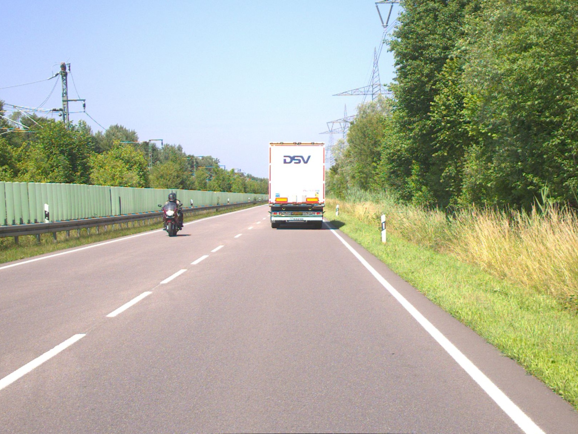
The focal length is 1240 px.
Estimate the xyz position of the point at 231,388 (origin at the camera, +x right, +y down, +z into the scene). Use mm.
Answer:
(-460, 1356, 9844)

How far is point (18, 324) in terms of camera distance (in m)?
14.7

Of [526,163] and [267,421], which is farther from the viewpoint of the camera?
[526,163]

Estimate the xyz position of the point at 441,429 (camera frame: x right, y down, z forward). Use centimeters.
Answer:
(101, 140, 821)

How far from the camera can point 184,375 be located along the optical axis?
10.5 m

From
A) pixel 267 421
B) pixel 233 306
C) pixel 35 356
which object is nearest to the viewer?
pixel 267 421

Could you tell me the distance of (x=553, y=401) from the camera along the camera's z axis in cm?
930

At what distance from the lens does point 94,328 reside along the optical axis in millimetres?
14160

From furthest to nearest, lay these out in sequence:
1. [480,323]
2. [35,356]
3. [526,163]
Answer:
[526,163] > [480,323] > [35,356]

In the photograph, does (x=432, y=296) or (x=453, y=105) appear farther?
(x=453, y=105)

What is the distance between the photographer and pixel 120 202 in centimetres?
5008

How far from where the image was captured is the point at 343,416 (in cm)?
866

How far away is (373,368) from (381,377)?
30 cm

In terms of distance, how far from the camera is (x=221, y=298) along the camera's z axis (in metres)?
18.3

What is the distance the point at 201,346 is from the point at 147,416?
160 inches

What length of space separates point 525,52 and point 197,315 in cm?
1853

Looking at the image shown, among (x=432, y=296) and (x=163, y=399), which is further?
(x=432, y=296)

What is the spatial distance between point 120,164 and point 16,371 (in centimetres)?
6376

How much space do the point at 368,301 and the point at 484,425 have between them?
967cm

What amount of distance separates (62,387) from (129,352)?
7.52 ft

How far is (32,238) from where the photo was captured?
117 feet

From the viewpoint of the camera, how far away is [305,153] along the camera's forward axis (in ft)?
182

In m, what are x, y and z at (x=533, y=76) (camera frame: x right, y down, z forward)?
(5.70, -3.26, 28.72)
